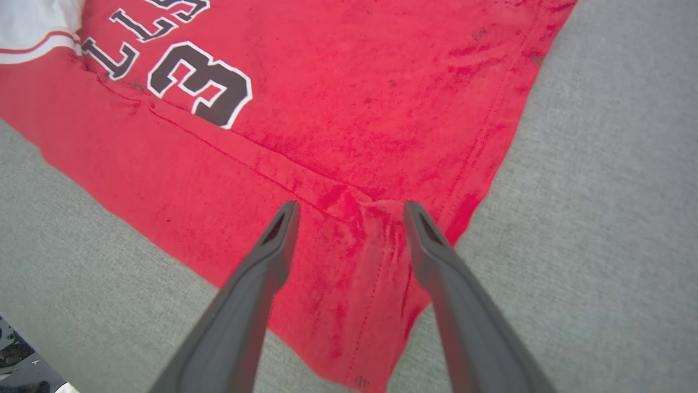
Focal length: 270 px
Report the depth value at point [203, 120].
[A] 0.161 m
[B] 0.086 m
A
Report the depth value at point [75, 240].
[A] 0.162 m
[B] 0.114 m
A
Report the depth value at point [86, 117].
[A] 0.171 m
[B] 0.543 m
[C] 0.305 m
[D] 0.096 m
A
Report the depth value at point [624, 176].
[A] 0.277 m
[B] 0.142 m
B
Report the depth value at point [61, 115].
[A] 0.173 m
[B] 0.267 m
A
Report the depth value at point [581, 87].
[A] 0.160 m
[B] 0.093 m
A
